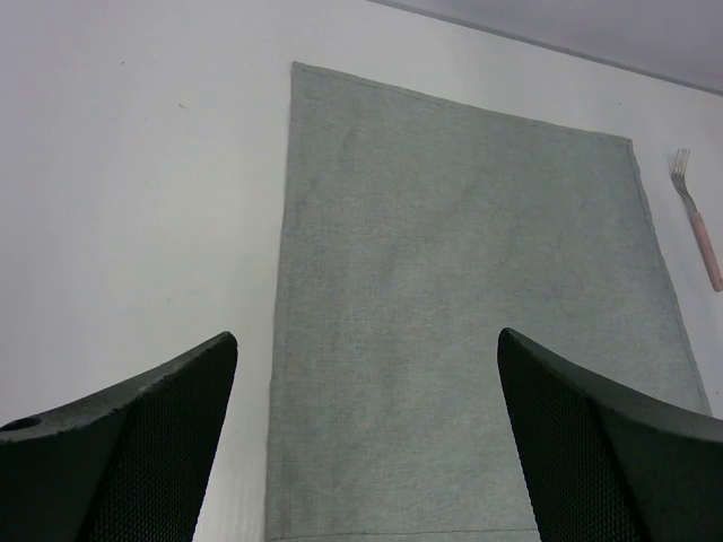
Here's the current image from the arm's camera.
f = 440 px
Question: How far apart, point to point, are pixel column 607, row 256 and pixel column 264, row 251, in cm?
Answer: 41 cm

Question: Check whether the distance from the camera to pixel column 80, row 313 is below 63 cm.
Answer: yes

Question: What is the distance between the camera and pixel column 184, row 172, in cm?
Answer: 42 cm

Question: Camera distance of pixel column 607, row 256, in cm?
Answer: 55 cm

